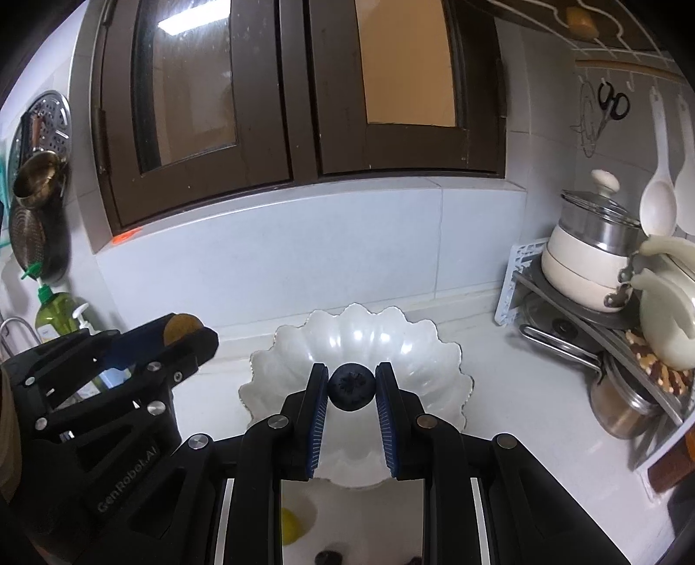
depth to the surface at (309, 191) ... 36.2 centimeters
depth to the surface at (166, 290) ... 36.4 centimeters
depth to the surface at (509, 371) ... 36.8 centimeters
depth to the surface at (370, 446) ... 29.0 centimeters
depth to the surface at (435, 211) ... 38.2 centimeters
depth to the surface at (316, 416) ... 8.6 centimeters
